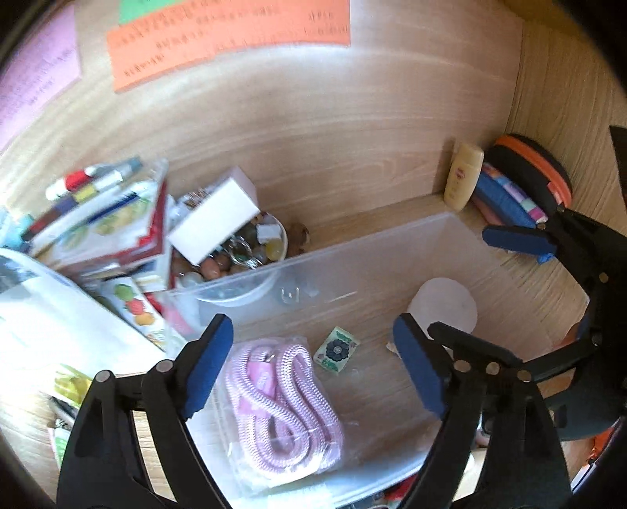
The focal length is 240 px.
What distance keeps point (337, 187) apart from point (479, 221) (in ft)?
0.742

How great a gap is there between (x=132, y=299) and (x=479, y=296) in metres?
0.330

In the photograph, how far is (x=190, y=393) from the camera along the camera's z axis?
2.57 inches

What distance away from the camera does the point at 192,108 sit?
159 millimetres

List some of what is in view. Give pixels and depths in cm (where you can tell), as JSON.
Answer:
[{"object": "frosted white round container", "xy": [443, 307], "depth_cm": 18.6}, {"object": "white box", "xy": [214, 221], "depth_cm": 16.7}, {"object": "bagged pink rope", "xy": [273, 403]}, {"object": "small green flower tile", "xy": [337, 349], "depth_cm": 18.3}, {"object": "yellow bottle", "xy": [462, 175], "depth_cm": 27.5}, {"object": "orange-rimmed black case", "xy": [537, 168]}]

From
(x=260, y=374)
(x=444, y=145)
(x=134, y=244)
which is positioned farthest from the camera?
(x=444, y=145)

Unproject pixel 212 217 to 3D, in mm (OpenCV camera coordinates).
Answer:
(-74, -26, 165)

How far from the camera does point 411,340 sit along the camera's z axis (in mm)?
91

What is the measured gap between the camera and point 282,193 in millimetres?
255

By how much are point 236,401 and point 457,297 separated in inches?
8.05

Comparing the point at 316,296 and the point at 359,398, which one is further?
the point at 316,296

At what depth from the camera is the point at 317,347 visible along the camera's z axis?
0.200 m

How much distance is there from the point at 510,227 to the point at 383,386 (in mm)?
158

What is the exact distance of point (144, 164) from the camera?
0.172 meters

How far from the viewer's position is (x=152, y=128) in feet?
0.505

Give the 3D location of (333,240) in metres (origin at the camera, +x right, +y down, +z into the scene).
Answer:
(0.025, -0.015, 0.289)

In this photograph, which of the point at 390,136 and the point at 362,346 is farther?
the point at 390,136

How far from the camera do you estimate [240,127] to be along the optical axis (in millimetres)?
189
